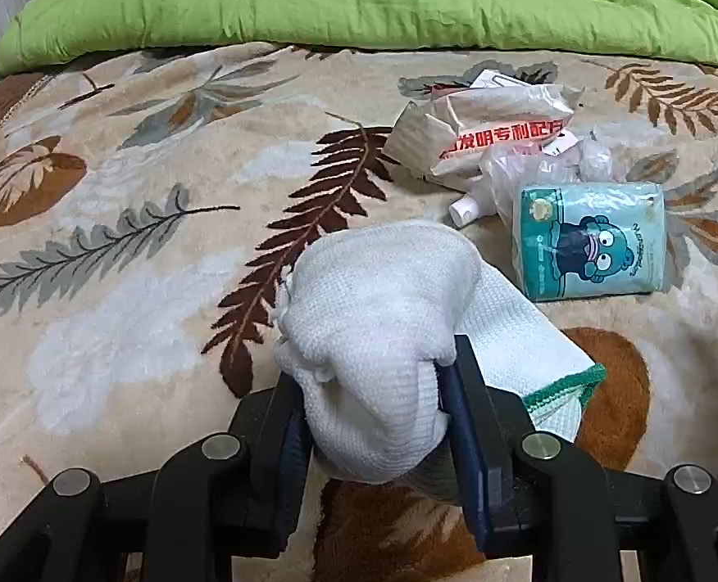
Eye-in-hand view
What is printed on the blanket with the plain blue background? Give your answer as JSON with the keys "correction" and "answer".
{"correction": "The blanket's background is beige, not plain blue.", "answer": "leaves"}
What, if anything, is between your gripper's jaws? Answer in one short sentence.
A bundled-up piece of white knitted fabric is between the jaws.
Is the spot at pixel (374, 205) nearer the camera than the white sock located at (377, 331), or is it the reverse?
white sock located at (377, 331)
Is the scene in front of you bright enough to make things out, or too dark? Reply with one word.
Bright
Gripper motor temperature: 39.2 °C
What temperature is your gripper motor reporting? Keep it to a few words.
39.2 °C
